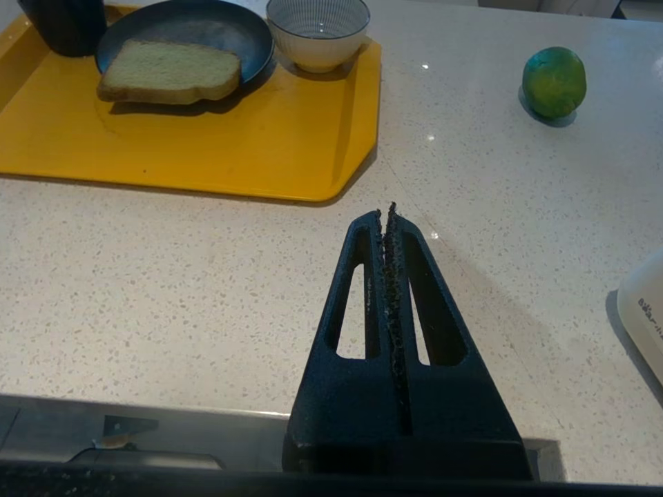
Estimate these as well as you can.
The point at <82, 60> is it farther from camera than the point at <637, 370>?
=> yep
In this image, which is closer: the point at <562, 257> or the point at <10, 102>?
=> the point at <562, 257>
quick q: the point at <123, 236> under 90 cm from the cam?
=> yep
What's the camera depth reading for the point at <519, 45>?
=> 58.2 cm
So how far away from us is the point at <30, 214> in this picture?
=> 39.8 cm
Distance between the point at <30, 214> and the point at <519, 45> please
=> 60.2 cm
